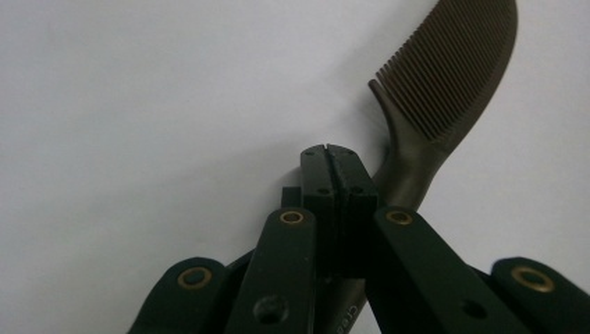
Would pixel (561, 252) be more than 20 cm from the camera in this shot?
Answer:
no
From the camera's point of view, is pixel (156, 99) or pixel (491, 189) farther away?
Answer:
pixel (491, 189)
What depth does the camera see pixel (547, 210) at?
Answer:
14.0 cm
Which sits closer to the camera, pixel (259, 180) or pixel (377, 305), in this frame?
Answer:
pixel (377, 305)
